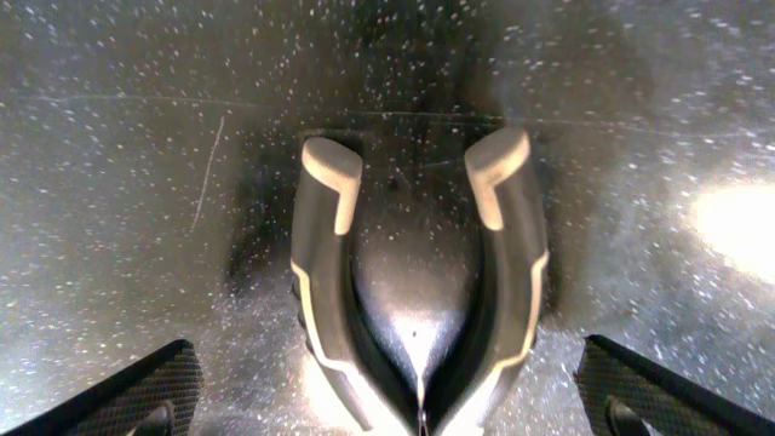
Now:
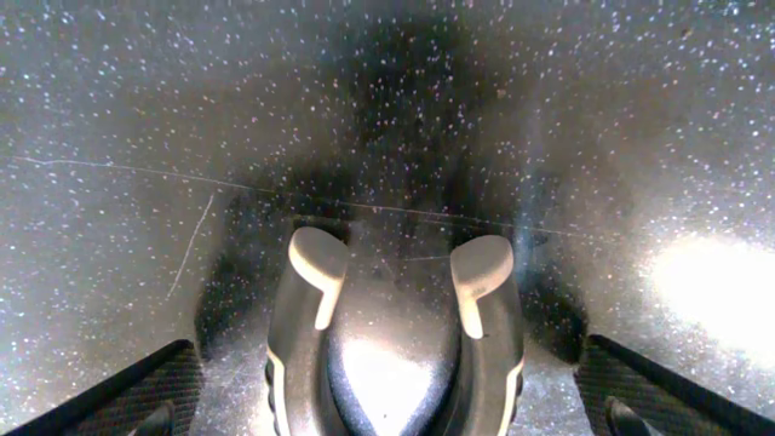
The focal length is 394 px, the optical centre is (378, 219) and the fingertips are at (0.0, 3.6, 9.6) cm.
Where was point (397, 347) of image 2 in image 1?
[420, 260]
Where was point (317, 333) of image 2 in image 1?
[338, 240]
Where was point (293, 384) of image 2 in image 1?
[320, 295]
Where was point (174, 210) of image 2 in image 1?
[188, 137]
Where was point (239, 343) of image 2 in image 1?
[265, 270]
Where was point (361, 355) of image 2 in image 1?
[385, 273]
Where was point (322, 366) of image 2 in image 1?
[346, 277]
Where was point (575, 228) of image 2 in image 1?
[593, 115]
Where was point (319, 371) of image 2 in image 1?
[343, 281]
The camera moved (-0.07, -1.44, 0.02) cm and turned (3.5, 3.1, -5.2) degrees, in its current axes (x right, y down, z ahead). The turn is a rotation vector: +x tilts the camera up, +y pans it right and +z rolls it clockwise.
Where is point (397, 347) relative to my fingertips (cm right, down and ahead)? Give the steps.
Same point in image 1: (420, 260)
Lens distortion: small
With the camera's turn undone = (420, 260) rotated by (-3.5, -3.1, 5.2) degrees = (394, 287)
Disparity in y = 287 - 347 = -60 px
Pixels from centre = 287 - 219 = 68 px
Depth = (focal length · move down - pixels from centre · move ahead) / disparity = (394 · (-1.44) - 68 · 0.02) / (-60) = (-567.36 - 1.36) / (-60) = -568.72 / (-60) = 9.5 cm
Right of the camera = (x - centre x) · depth / focal length = (397 - 378) · 9.5 / 394 = 0.5 cm
Down from the camera = (y - centre y) · depth / focal length = (347 - 219) · 9.5 / 394 = 3.1 cm
Offset = (right, down, depth) - fingertips = (0.5, 3.1, 9.5) - (0.0, 3.6, 9.6) = (0.5, -0.5, -0.1) cm
Between the fingers? yes
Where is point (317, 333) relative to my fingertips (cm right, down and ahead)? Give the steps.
Same point in image 1: (338, 240)
Lens distortion: small
With the camera's turn undone = (338, 240) rotated by (-3.5, -3.1, 5.2) degrees = (313, 260)
Disparity in y = 260 - 333 = -73 px
Pixels from centre = 260 - 219 = 41 px
Depth = (focal length · move down - pixels from centre · move ahead) / disparity = (394 · (-1.44) - 41 · 0.02) / (-73) = (-567.36 - 0.82) / (-73) = -568.18 / (-73) = 7.8 cm
Right of the camera = (x - centre x) · depth / focal length = (317 - 378) · 7.8 / 394 = -1.2 cm
Down from the camera = (y - centre y) · depth / focal length = (333 - 219) · 7.8 / 394 = 2.3 cm
Offset = (right, down, depth) - fingertips = (-1.2, 2.3, 7.8) - (0.0, 3.6, 9.6) = (-1.2, -1.3, -1.8) cm
Between the fingers? no
